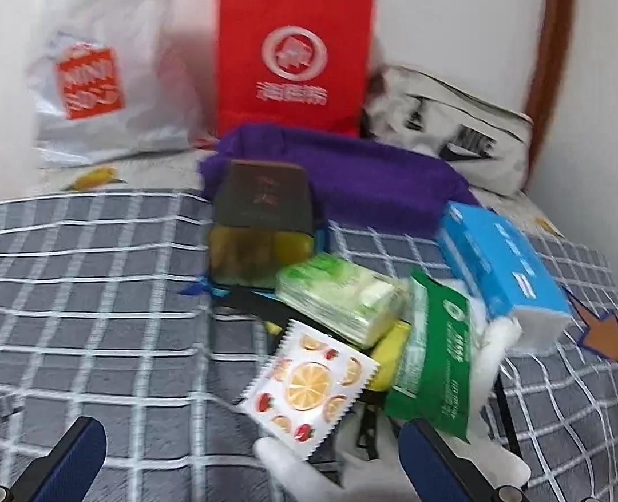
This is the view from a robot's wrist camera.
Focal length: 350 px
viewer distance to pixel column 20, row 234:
28 cm.
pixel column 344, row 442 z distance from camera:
17 cm.
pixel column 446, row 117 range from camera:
54 cm.
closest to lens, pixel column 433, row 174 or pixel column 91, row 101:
Pixel column 91, row 101.
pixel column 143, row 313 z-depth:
24 cm.
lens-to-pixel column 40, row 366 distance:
18 cm.
